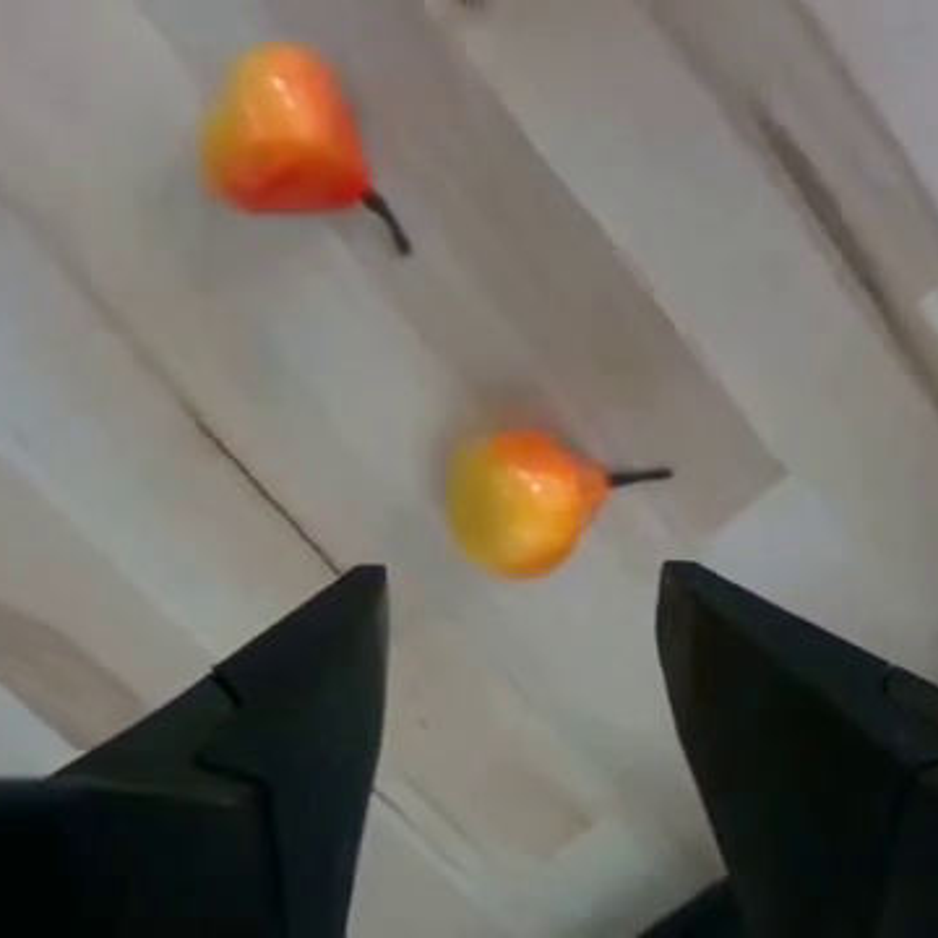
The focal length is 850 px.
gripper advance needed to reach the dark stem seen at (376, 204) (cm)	8.5
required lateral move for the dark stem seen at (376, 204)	left
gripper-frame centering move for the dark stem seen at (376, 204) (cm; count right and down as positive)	(-2.9, -4.5)
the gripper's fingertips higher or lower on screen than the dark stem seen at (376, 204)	lower
